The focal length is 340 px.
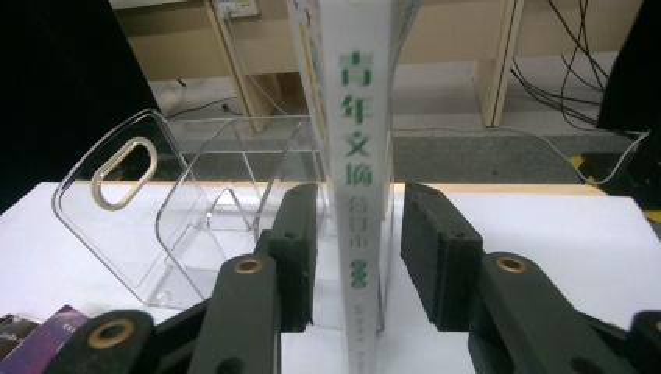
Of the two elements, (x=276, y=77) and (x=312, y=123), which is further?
(x=276, y=77)

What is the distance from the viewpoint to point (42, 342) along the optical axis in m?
0.293

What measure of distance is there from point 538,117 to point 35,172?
2.166 meters

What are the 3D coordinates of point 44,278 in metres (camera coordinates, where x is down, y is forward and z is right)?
(0.103, 0.383, -0.325)

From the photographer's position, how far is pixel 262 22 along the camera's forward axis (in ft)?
4.765

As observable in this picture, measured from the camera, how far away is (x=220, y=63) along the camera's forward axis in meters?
1.620

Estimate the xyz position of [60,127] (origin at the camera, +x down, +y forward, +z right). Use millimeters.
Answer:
(-248, 1370, -1101)

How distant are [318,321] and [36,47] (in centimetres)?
153.0

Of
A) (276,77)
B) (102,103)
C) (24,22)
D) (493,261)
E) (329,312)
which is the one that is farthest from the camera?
(276,77)

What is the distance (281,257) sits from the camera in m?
0.075

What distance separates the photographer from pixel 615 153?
1.333m

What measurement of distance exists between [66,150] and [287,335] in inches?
61.92

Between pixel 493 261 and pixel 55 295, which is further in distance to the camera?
pixel 55 295

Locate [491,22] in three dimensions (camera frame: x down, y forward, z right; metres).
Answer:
(-0.635, 1.295, 0.622)

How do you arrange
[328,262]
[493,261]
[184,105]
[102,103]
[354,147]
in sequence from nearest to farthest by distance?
[493,261]
[354,147]
[328,262]
[102,103]
[184,105]

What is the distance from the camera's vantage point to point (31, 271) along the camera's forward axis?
39.3cm

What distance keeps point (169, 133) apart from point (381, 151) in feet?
1.038

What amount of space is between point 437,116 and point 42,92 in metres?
1.710

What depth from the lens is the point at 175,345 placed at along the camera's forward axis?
62 mm

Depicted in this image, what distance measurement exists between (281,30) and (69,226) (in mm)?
1394

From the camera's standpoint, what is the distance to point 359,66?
3.34 inches

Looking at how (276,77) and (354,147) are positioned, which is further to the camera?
(276,77)

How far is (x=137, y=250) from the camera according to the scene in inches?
12.87
